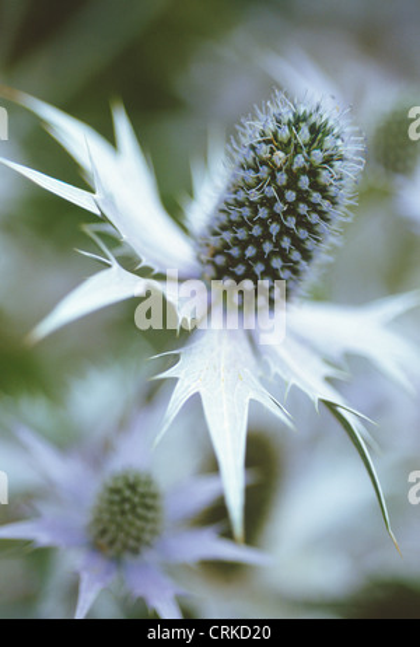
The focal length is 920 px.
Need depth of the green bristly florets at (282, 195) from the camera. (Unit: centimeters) 16.7
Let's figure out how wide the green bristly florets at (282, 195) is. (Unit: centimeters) 2.2
